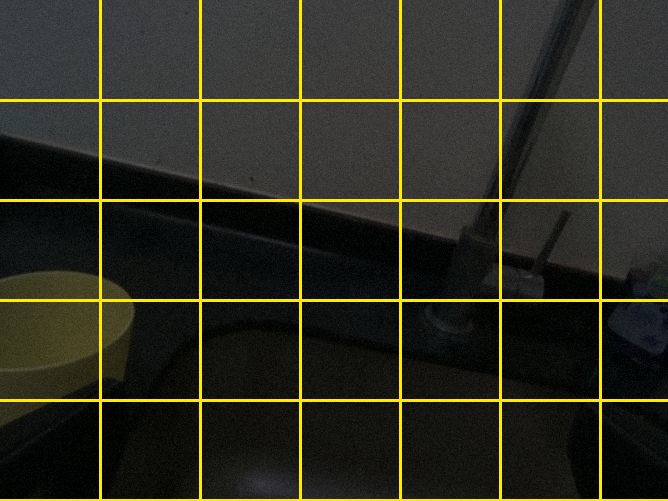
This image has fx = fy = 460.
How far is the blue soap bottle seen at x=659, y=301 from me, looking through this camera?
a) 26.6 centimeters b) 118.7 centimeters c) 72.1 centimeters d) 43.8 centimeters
d) 43.8 centimeters

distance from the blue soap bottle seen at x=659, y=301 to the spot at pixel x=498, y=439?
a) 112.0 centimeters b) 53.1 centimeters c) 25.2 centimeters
c) 25.2 centimeters

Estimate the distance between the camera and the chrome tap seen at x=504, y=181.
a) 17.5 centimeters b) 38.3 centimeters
b) 38.3 centimeters

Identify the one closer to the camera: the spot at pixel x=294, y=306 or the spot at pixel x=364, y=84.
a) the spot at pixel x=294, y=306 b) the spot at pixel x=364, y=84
a) the spot at pixel x=294, y=306

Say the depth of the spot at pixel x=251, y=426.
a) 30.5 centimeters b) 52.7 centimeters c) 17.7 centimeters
a) 30.5 centimeters

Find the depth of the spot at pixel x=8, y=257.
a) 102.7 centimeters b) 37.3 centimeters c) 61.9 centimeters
b) 37.3 centimeters

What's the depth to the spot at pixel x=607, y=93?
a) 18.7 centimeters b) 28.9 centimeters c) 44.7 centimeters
c) 44.7 centimeters

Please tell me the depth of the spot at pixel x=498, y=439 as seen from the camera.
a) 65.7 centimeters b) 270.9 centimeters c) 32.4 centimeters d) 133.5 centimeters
c) 32.4 centimeters

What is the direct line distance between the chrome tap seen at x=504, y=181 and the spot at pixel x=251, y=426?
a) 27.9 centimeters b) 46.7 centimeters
a) 27.9 centimeters

